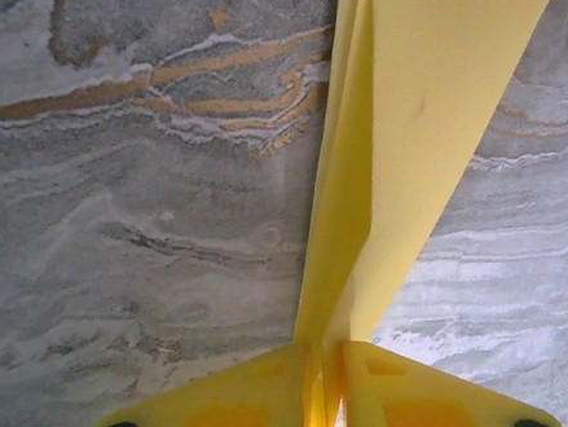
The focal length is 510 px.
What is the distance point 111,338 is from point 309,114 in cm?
4.5

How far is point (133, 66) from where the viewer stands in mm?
65

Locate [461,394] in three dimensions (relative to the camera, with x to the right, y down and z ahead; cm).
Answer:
(2.4, 2.5, 7.0)

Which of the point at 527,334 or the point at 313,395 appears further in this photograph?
the point at 527,334

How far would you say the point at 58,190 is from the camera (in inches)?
2.63

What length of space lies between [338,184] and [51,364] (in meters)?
0.050

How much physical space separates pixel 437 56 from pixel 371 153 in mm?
20

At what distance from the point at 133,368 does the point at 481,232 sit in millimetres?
72

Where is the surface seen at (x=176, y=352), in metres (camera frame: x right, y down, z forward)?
(-0.017, 0.022, 0.084)

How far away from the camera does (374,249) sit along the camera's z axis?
0.293 feet

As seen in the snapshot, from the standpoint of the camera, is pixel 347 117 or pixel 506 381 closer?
pixel 347 117

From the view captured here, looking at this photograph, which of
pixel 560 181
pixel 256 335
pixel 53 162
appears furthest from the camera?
pixel 560 181

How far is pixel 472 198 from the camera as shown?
3.93 inches

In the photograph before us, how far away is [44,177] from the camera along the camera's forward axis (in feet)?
0.215

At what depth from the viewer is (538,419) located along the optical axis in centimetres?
6.3

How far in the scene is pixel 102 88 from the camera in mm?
64

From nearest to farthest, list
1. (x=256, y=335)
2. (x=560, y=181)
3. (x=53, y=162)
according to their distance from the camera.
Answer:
(x=53, y=162) < (x=256, y=335) < (x=560, y=181)

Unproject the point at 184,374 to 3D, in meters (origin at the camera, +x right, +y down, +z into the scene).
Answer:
(-0.016, 0.026, 0.086)

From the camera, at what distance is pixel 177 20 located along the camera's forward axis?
0.065 meters

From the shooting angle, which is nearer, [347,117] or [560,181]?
[347,117]

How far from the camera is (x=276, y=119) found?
76mm
